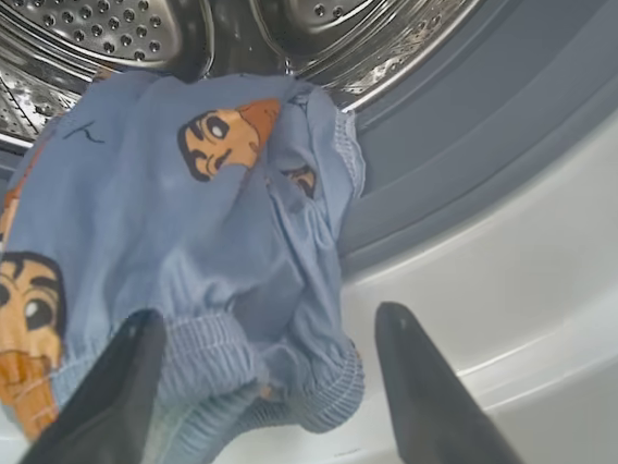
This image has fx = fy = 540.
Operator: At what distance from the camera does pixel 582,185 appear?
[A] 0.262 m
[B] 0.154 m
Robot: [B]
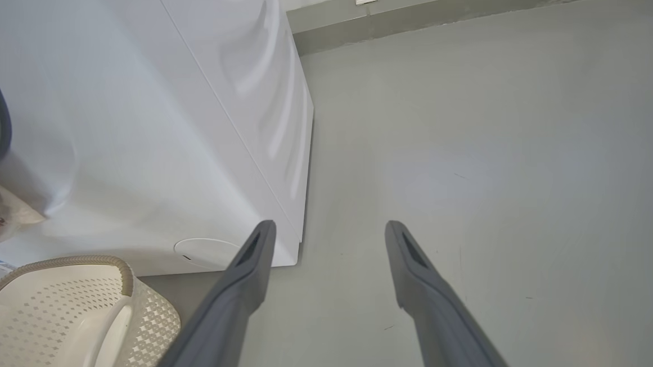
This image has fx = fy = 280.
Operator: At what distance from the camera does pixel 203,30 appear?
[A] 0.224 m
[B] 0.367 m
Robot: [A]
